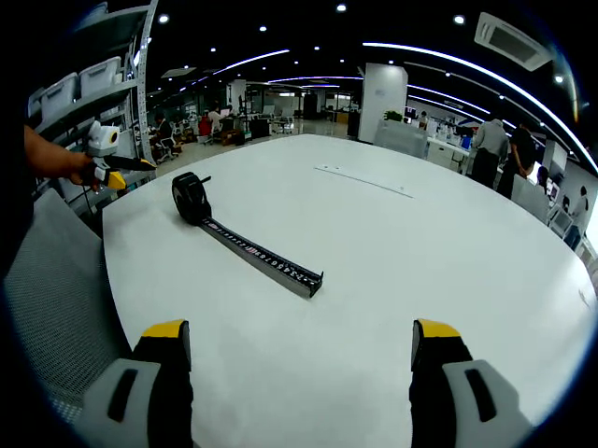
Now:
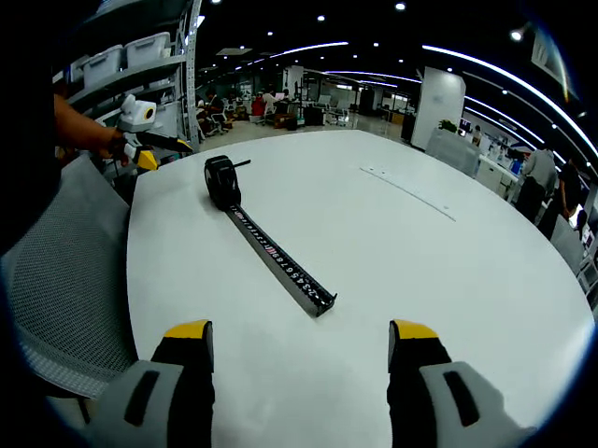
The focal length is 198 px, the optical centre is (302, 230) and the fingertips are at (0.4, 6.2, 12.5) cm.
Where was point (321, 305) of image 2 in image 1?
[312, 285]
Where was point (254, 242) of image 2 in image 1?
[233, 246]
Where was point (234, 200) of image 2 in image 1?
[204, 213]
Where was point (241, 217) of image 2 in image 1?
[215, 227]
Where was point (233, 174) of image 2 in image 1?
[201, 188]
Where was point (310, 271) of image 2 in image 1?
[293, 260]
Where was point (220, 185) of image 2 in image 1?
[190, 200]
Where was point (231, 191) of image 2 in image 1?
[200, 206]
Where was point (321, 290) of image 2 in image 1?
[308, 273]
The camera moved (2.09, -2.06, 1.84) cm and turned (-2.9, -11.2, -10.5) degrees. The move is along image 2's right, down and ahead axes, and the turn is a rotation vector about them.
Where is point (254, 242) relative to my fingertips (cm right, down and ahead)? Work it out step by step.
Match in image 1: (233, 246)
Lens distortion: too large to triangulate
Estimated depth ≈ 26.0 cm
Right of the camera = (x - centre x) * depth / focal length = (254 - 302) * 26.0 / 198 = -6.3 cm
Down from the camera = (y - centre y) * depth / focal length = (242 - 230) * 26.0 / 198 = 1.6 cm
Offset = (right, down, depth) - fingertips = (-6.3, 1.6, 26.0) - (0.4, 6.2, 12.5) = (-6.7, -4.6, 13.5) cm
Between the fingers? no
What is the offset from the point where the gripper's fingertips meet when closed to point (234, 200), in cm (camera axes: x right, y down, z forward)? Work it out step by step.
Match in image 1: (204, 213)
Lens distortion: too large to triangulate
Estimated depth ≈ 32.3 cm
Right of the camera ≈ -11.7 cm
Down from the camera ≈ -5.3 cm
Offset = (right, down, depth) - fingertips = (-11.7, -5.3, 32.3) - (0.4, 6.2, 12.5) = (-12.1, -11.5, 19.8) cm
Between the fingers? no
